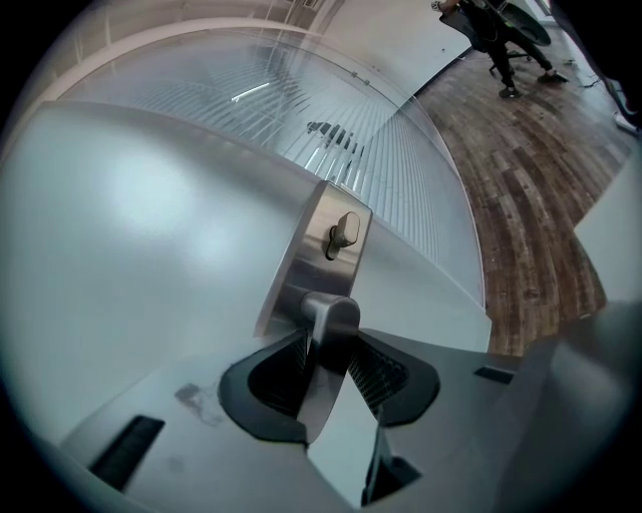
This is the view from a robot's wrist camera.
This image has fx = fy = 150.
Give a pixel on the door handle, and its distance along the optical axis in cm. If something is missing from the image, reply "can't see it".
(331,319), 7.8 centimeters

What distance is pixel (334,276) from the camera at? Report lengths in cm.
12.5

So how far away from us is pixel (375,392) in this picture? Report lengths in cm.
6.6

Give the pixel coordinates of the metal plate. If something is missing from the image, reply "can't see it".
(319,250)

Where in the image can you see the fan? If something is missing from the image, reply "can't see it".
can't see it

